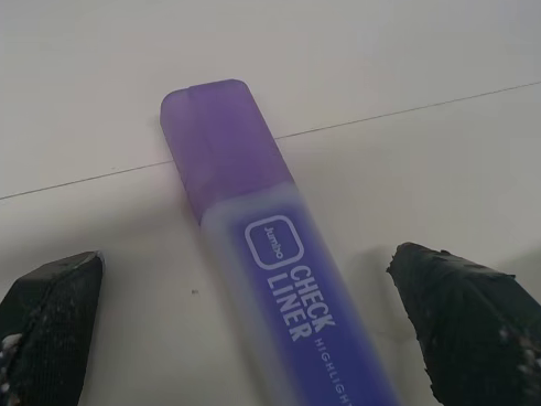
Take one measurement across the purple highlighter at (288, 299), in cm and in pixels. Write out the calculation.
True size ~ 2.5 cm
Endpoints: (239, 324), (339, 275)
Size in the image = sqrt((339 - 239)**2 + (324 - 275)**2) = 111 px
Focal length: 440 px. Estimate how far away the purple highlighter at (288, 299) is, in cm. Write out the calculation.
Depth = focal length * true size / size in the image = 440 * 2.5 / 111 = 9.9 cm
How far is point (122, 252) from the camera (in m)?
0.111
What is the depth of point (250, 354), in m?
0.105
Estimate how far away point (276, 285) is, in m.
0.095
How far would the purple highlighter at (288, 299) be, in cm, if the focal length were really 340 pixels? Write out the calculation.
Depth = focal length * true size / size in the image = 340 * 2.5 / 111 = 7.7 cm
